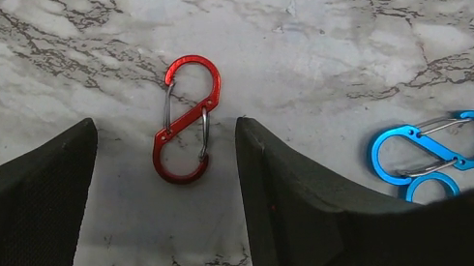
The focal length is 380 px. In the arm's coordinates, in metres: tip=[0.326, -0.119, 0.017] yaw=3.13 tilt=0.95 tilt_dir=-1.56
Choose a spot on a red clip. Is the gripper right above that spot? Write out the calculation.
Red clip: pixel (207, 103)
Spot straight below the gripper: (166, 126)
Gap right in the image: about 0.016 m
Gap up in the image: about 0.008 m
Image right, in the arm's axes = (cos(yaw), sin(yaw)) = (cos(3.13), sin(3.13)) = (-1.000, 0.012)
Image up, in the arm's axes = (-sin(yaw), cos(yaw)) = (-0.012, -1.000)
Move = gap right * image right + gap up * image up = 0.016 * (-1.000, 0.012) + 0.008 * (-0.012, -1.000) = (-0.016, -0.008) m
Target = tip + move = (0.326, -0.119) + (-0.016, -0.008) = (0.310, -0.127) m
Length of the move = sqrt((-0.016)^2 + (-0.008)^2) = 0.018 m
Lined up (within 0.02 m)? 0.018 < 0.02, so yes
